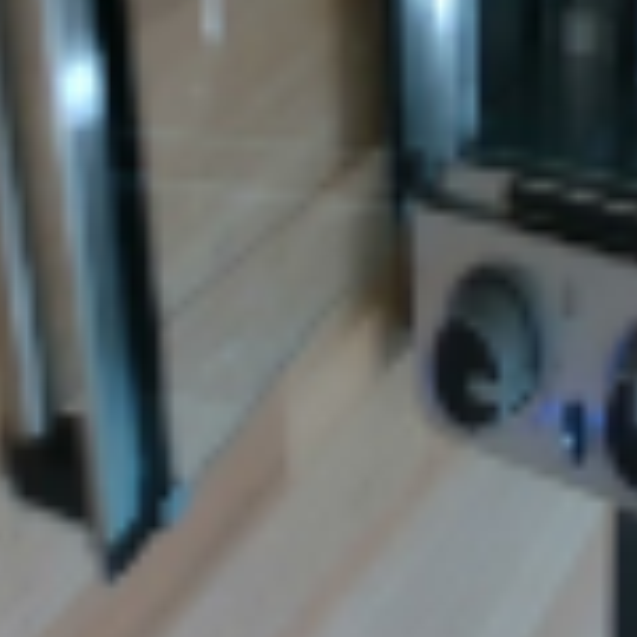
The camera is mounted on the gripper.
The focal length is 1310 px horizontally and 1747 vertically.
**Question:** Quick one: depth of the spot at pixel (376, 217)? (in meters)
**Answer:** 0.481

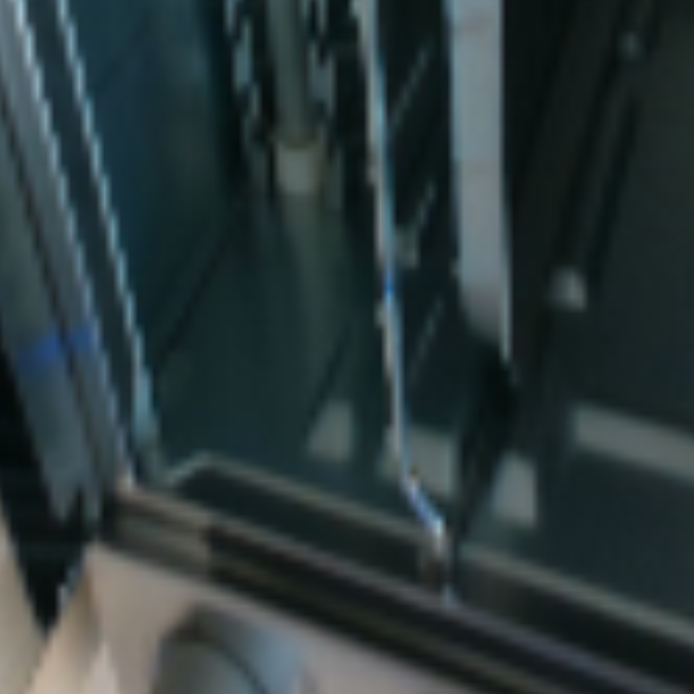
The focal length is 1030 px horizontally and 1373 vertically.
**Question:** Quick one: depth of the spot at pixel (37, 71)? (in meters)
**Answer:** 0.207

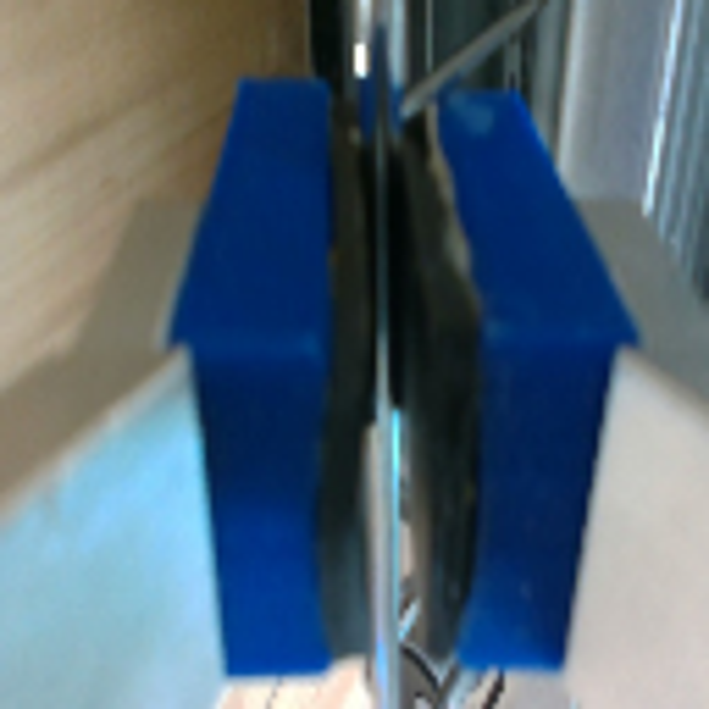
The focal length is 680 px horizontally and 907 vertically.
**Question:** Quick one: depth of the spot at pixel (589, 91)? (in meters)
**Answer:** 0.251

